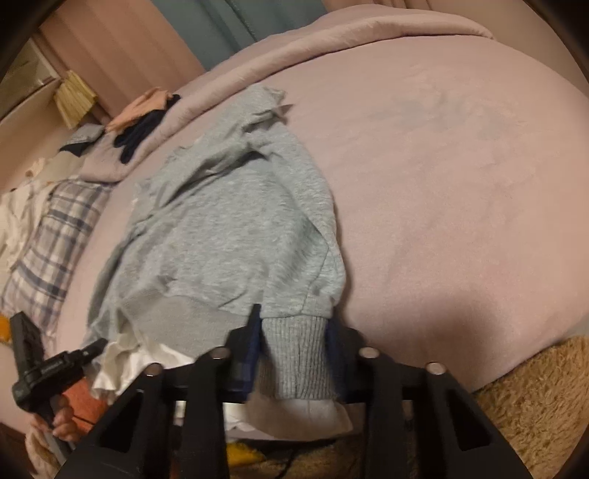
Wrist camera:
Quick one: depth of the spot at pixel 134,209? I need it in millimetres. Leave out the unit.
323
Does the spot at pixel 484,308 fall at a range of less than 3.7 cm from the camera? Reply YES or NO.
NO
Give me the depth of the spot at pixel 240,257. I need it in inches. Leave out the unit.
6.5
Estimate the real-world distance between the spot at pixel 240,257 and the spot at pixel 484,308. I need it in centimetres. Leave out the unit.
16.0
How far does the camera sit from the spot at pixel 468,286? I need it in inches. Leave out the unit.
3.6
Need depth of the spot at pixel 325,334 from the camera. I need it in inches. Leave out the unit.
3.8
